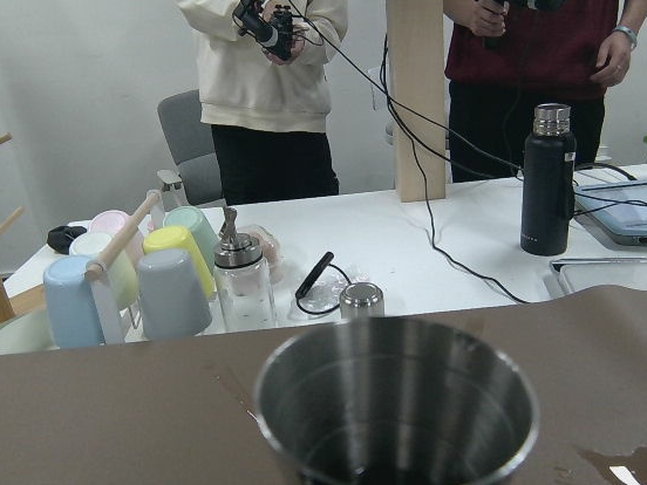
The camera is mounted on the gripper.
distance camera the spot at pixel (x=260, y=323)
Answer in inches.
23.2 in
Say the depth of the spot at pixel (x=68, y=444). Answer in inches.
16.3 in
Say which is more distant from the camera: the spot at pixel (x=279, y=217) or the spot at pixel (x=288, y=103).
The spot at pixel (x=288, y=103)
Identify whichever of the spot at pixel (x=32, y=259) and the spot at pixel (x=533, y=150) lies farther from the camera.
The spot at pixel (x=32, y=259)
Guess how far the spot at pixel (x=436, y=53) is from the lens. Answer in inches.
39.6 in
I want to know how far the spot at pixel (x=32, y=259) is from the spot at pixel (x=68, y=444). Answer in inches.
28.8 in
